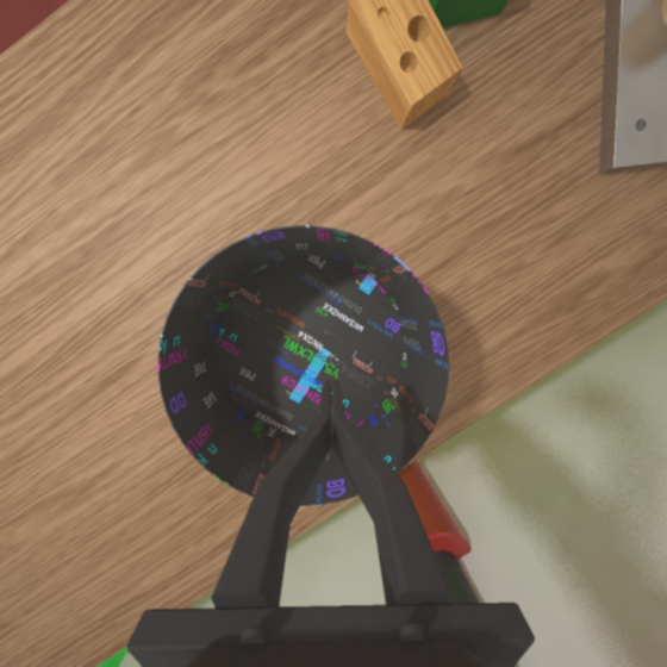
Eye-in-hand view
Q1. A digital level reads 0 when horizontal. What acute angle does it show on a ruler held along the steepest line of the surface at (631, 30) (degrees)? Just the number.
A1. 0

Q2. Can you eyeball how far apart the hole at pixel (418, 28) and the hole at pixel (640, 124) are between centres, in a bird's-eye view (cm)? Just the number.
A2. 25

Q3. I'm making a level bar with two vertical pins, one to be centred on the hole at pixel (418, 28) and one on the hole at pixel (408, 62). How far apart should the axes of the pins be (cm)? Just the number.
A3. 3

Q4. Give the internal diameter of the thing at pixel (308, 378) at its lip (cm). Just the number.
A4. 21

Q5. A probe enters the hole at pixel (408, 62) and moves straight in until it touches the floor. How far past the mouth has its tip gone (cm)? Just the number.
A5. 1

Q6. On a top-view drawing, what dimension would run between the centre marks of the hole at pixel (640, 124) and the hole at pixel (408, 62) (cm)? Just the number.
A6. 25

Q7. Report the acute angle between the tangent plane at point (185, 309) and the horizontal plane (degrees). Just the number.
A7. 90

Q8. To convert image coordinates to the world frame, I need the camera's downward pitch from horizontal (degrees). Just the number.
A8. 81

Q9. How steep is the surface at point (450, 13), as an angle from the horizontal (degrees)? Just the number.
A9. 90

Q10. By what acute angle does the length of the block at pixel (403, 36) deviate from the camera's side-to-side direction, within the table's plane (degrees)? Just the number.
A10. 55

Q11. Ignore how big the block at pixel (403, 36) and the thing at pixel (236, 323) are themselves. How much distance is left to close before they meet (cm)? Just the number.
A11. 14

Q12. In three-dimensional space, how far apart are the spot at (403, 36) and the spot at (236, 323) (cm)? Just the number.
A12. 30

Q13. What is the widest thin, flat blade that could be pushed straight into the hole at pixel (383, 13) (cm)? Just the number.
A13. 1

